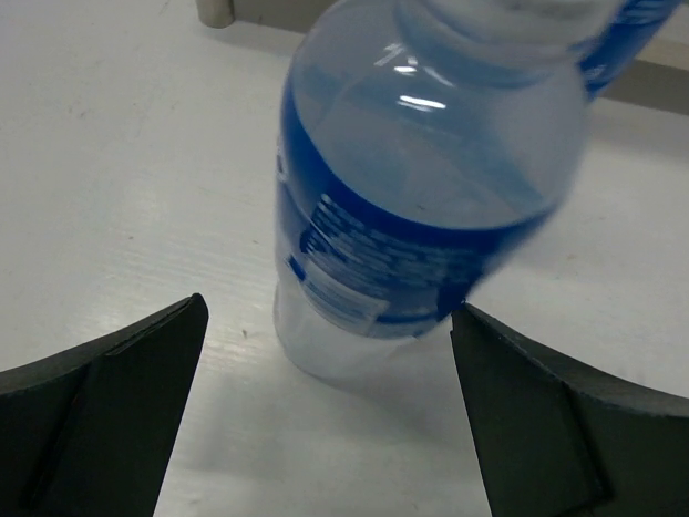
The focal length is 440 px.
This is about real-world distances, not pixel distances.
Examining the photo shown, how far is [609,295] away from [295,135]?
9.98 inches

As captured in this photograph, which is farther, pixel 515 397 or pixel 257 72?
pixel 257 72

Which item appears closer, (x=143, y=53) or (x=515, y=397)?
(x=515, y=397)

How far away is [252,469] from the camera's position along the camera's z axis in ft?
0.634

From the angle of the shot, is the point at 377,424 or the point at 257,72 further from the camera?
the point at 257,72

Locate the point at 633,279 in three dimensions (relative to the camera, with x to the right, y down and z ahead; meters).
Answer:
(0.181, 0.013, 0.269)

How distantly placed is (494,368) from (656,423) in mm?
57

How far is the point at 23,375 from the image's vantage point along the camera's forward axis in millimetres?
80

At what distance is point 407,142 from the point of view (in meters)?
0.066

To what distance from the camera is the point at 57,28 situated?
10.74 inches

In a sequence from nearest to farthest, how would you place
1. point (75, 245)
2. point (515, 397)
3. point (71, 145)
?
point (515, 397) < point (75, 245) < point (71, 145)

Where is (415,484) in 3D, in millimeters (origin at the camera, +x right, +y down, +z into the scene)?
(34, 106, 202)

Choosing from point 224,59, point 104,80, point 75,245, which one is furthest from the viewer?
point 224,59

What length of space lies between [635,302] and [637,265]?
2.7 centimetres

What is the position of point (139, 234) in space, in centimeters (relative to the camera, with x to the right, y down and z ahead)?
(-10.9, -1.3, 22.8)

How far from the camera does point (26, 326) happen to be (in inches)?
7.91

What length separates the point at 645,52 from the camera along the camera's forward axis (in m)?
0.272

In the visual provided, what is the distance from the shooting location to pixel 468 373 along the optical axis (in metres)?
0.132

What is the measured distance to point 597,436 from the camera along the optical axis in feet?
0.210

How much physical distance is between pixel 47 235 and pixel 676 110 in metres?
0.445

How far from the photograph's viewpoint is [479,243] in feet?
0.259

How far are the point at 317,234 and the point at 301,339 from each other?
112 millimetres

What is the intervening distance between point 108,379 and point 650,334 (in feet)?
0.937
